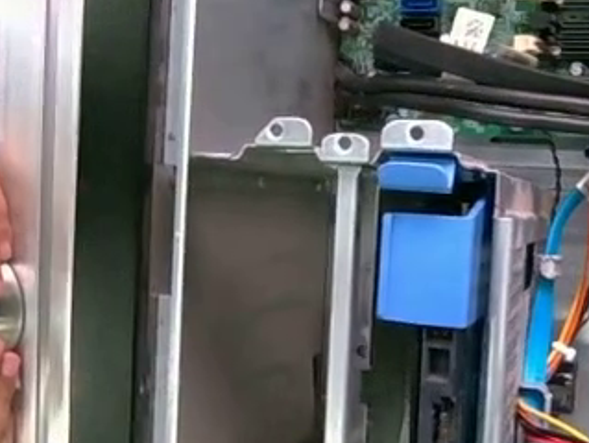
**Question:** For my depth test, please say which of the point at (8, 187) and the point at (91, 37) is the farther object.
(A) the point at (91, 37)
(B) the point at (8, 187)
**Answer:** B

**Question:** How far does the camera sit from the point at (397, 359)?
(A) 4.6 centimetres
(B) 34.7 centimetres
(C) 9.0 centimetres
(D) 17.7 centimetres
**Answer:** D

**Question:** Is the point at (541, 95) at a shallower depth than the point at (501, 11)?
(A) No
(B) Yes
**Answer:** B

**Question:** Distance, the point at (372, 111) to the point at (501, 11)?
(A) 6.9 centimetres
(B) 11.8 centimetres
(C) 20.3 centimetres
(D) 34.9 centimetres
**Answer:** A

**Question:** What is the depth value of the point at (372, 111)?
(A) 17.9 centimetres
(B) 31.4 centimetres
**Answer:** B

